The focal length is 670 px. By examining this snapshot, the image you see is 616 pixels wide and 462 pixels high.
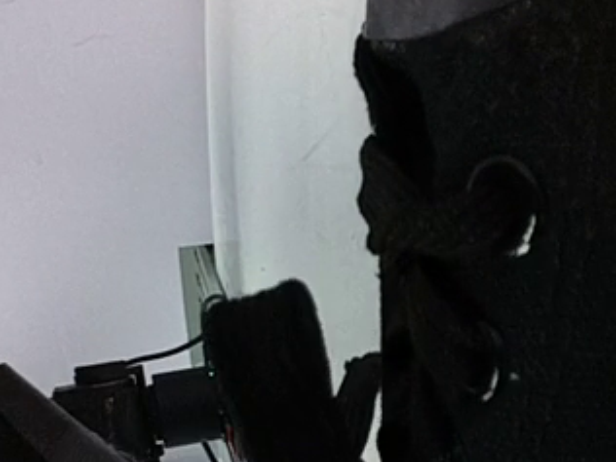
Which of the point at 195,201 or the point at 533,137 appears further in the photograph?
the point at 195,201

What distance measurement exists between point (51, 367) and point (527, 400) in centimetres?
70.8

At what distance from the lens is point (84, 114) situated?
0.599 meters

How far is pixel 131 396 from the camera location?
19.40 inches

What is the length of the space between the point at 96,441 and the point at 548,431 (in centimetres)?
8.7

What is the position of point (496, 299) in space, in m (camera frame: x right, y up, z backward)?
(0.018, -0.007, -0.063)

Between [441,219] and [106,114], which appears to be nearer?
[441,219]

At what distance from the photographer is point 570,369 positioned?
0.190 feet

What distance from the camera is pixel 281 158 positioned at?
344 mm

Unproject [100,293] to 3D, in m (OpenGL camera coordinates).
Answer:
(-0.214, -0.060, -0.667)

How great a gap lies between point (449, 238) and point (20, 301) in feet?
2.166

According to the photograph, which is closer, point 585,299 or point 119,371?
point 585,299

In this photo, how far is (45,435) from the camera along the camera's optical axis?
0.124 metres

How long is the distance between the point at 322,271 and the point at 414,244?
0.710 ft

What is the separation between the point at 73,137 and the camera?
605 millimetres

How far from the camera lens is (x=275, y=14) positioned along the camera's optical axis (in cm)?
32.6

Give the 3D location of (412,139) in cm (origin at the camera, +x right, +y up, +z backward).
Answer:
(1.3, 1.1, -8.2)

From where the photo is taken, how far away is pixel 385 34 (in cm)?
8.9

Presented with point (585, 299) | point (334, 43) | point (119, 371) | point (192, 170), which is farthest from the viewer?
point (192, 170)

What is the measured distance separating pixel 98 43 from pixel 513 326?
1.926ft

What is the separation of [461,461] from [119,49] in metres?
0.583

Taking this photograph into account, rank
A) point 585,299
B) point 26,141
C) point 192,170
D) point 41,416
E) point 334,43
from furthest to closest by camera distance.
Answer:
point 192,170 → point 26,141 → point 334,43 → point 41,416 → point 585,299

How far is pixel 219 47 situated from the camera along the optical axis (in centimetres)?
52.1
